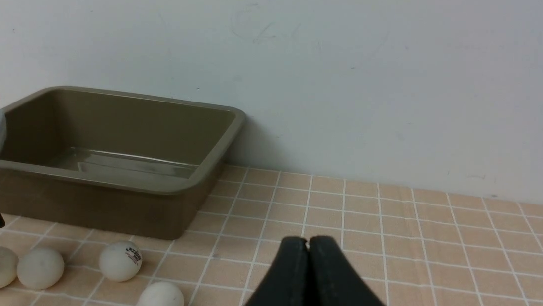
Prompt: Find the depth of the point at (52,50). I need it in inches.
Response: 26.2 inches

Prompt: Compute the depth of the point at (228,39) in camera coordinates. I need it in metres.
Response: 0.597 metres

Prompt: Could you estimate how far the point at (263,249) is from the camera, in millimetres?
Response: 517 millimetres

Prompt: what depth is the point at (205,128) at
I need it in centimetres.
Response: 64.9 centimetres

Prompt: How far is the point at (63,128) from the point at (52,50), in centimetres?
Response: 11.2 centimetres

